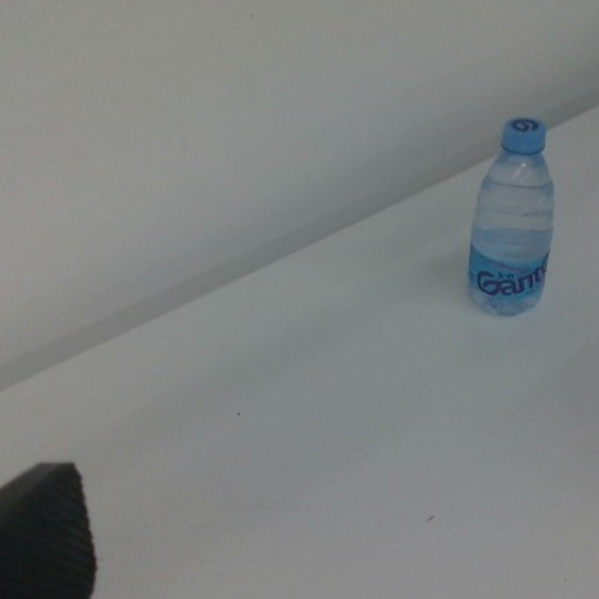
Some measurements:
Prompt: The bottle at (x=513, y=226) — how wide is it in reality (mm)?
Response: 61 mm.

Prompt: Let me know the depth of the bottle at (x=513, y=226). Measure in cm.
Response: 59.5 cm.

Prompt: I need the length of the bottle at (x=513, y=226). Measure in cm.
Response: 15.7 cm.

